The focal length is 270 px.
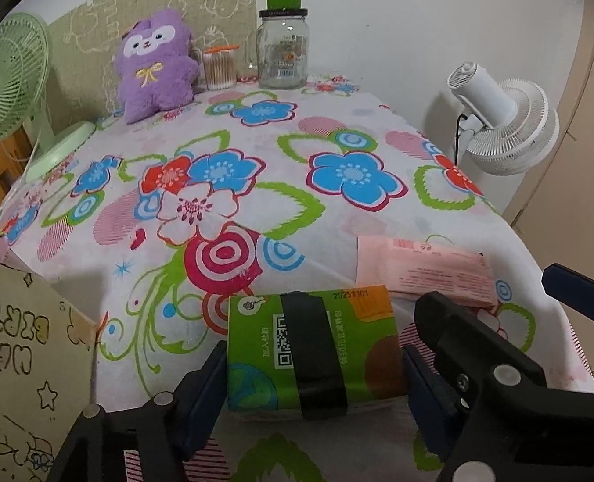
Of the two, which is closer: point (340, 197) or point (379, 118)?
point (340, 197)

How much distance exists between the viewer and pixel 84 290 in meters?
0.145

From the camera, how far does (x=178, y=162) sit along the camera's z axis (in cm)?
23.9

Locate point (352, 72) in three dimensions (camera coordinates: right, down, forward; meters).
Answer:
(0.115, -0.382, 0.509)

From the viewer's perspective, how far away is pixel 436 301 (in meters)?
0.077

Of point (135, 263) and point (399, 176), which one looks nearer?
point (135, 263)

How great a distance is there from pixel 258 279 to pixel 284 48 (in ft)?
1.203

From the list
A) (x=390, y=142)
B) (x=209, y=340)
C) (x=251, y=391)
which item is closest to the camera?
(x=251, y=391)

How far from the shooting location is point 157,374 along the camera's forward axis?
0.111m

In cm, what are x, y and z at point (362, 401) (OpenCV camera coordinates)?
(2.4, 6.0, 8.6)

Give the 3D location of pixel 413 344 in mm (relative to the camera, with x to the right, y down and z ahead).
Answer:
(59, 52, 121)

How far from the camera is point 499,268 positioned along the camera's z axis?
0.500 feet

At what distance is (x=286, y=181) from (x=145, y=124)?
281 mm

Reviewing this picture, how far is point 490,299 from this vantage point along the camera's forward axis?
0.130 meters

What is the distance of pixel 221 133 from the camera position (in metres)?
0.276

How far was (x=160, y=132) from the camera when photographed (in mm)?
298

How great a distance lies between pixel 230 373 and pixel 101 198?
22.9 cm

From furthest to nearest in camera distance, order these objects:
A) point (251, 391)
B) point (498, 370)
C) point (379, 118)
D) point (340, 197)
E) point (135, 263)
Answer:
1. point (379, 118)
2. point (340, 197)
3. point (135, 263)
4. point (251, 391)
5. point (498, 370)

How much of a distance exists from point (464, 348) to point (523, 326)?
120mm

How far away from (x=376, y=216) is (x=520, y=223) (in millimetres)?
1162

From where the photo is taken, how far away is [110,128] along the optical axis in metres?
0.354

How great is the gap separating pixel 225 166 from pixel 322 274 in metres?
0.139

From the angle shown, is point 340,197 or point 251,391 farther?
point 340,197
